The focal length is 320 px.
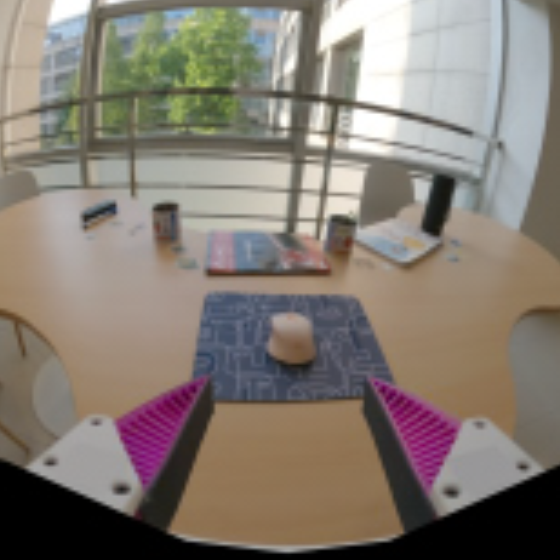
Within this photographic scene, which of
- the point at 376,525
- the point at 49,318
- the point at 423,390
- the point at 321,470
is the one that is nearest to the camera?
the point at 376,525

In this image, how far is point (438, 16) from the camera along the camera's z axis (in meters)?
2.192

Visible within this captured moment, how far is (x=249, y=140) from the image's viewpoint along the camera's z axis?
6.403 ft

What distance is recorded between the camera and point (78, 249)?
704 mm

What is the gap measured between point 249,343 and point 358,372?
179 mm

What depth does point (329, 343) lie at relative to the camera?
1.712 feet

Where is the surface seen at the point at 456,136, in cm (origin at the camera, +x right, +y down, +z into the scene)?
(138.5, -111.5, 203.2)

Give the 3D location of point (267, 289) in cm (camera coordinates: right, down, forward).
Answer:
(-2.6, 1.8, 64.2)

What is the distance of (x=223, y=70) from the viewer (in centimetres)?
168.9

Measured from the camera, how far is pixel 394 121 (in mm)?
1947

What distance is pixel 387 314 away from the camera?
0.603 m

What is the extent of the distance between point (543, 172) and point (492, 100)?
760 mm

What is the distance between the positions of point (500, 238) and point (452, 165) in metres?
1.380

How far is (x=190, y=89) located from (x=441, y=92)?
2495mm

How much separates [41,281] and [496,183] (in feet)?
9.135

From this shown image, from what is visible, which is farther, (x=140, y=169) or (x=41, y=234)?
(x=140, y=169)

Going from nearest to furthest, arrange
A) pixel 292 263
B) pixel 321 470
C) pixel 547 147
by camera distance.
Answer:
pixel 321 470 < pixel 292 263 < pixel 547 147

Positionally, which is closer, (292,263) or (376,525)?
(376,525)

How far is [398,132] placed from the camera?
200.9 centimetres

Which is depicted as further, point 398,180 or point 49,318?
point 398,180

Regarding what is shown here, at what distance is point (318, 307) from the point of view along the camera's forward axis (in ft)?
1.981

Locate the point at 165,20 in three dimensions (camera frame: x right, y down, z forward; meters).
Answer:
(-0.779, -1.699, 1.451)

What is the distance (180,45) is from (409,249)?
1.891m
